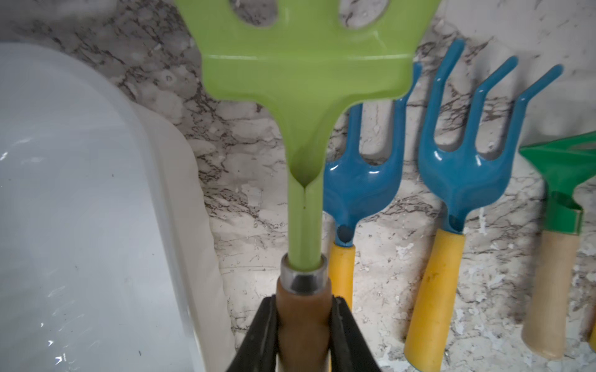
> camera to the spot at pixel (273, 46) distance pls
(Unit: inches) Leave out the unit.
2.5
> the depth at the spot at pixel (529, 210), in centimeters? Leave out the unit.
16.8
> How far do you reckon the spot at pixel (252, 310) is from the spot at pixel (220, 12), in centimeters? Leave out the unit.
17.6
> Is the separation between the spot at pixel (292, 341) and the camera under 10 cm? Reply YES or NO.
YES
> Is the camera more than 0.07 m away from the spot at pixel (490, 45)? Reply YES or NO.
YES
